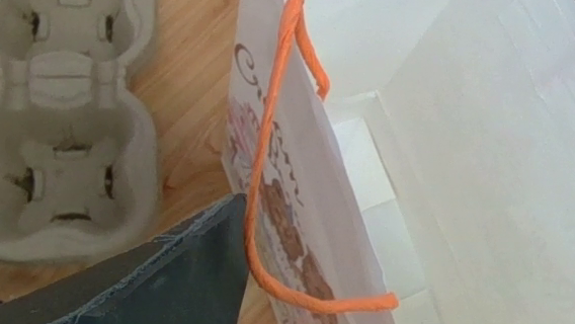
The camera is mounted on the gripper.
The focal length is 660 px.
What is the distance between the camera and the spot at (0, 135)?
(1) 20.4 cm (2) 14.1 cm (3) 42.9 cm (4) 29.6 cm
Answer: (3) 42.9 cm
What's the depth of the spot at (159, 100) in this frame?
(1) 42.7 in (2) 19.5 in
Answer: (2) 19.5 in
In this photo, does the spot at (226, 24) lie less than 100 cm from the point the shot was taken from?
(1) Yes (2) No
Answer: (1) Yes
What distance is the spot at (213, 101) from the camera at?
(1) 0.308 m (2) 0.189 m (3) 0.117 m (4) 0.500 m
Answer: (4) 0.500 m
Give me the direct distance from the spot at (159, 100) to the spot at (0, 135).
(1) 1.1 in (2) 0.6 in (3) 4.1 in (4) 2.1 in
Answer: (3) 4.1 in
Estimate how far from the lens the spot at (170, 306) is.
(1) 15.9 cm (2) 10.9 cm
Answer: (2) 10.9 cm
